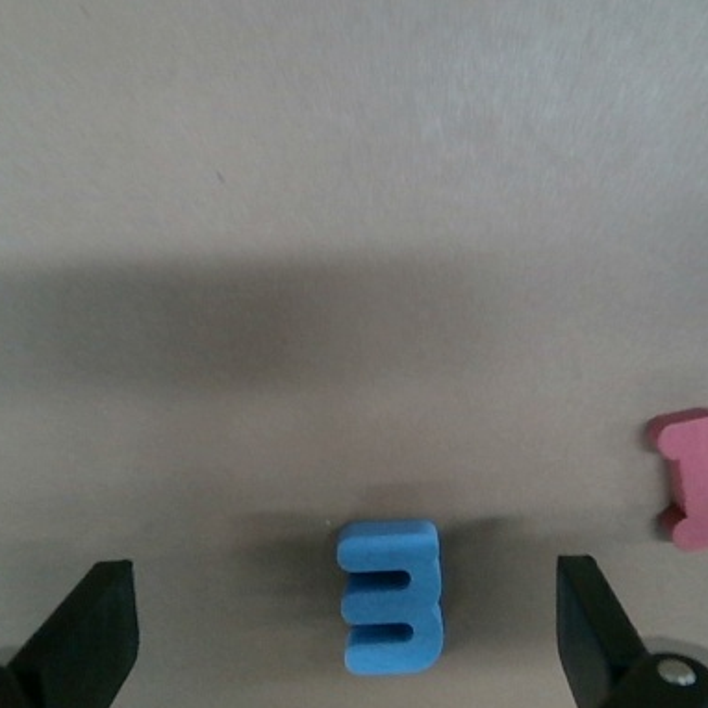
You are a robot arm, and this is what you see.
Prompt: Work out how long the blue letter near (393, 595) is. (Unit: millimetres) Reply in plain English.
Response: In real life, the blue letter near (393, 595) is about 36 millimetres long.

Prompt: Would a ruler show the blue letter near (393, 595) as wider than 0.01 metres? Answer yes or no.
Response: Yes

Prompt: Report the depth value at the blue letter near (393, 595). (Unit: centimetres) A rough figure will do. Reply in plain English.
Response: The estimated depth of the blue letter near (393, 595) from the camera is 17 centimetres.

